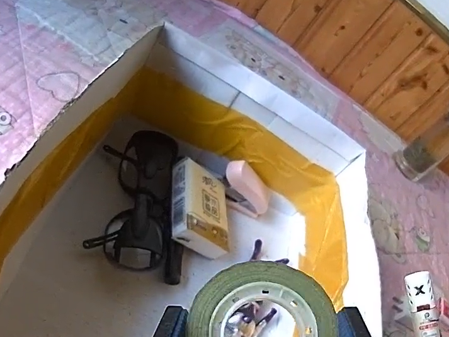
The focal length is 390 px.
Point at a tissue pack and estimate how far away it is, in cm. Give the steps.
Pixel: (202, 211)
Endpoints: (200, 165), (200, 254)
Span in the image = 254 − 165 = 89 px
Actual span ≈ 7.9 cm
Depth = focal length × actual span / span in the image = 390 × 7.9 / 89 = 34.6 cm
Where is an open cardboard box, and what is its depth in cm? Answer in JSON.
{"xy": [353, 163], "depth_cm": 36.4}
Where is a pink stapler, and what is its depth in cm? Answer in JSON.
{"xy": [246, 185], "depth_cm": 37.1}
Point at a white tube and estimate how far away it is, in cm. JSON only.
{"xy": [422, 315], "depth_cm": 14.0}
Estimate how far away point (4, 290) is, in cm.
22.5
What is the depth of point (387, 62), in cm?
67.4
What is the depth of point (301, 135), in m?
0.357
